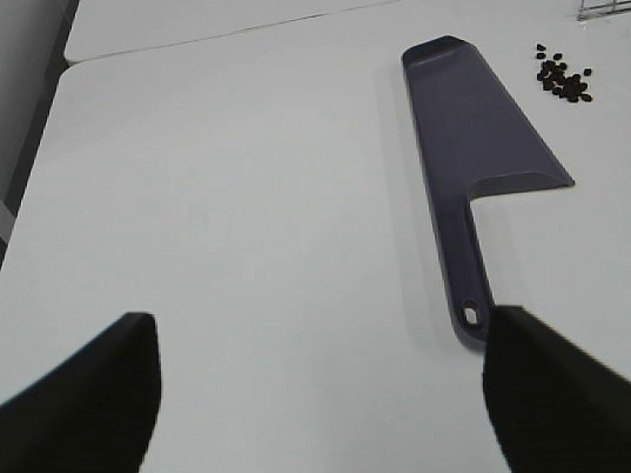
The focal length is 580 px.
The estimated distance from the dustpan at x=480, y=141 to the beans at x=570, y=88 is 10.5 centimetres.
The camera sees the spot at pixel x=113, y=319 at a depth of 44.0 centimetres.
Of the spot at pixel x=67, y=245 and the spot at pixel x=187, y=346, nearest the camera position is the spot at pixel x=187, y=346.
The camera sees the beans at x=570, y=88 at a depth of 51.8 centimetres.
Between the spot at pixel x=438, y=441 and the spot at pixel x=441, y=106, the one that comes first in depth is the spot at pixel x=438, y=441.
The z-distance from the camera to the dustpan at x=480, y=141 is 49.5 centimetres.
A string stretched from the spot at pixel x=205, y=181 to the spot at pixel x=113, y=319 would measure 14.3 centimetres.
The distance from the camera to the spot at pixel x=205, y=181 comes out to 51.5 centimetres.
